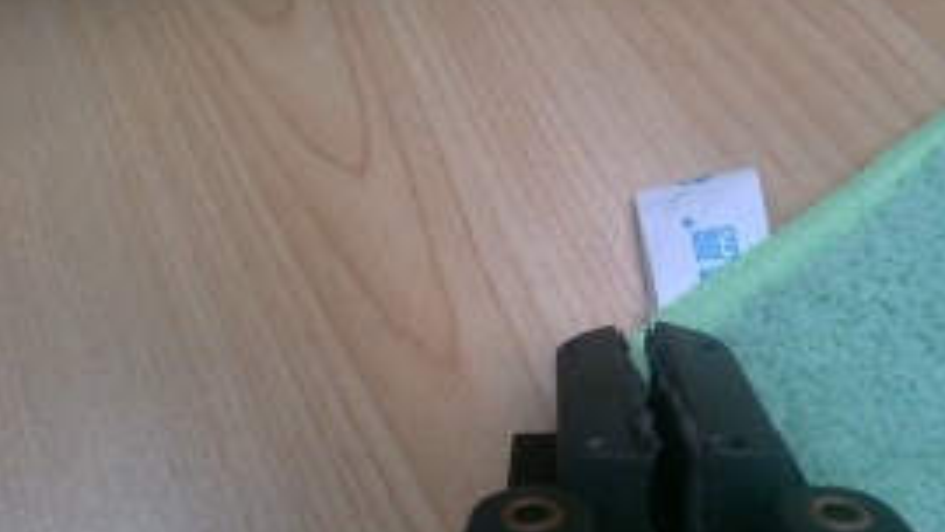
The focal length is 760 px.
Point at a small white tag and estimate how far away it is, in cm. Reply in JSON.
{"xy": [701, 215], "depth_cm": 12.9}
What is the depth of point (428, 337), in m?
0.121
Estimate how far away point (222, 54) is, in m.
0.144
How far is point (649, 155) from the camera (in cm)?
13.4
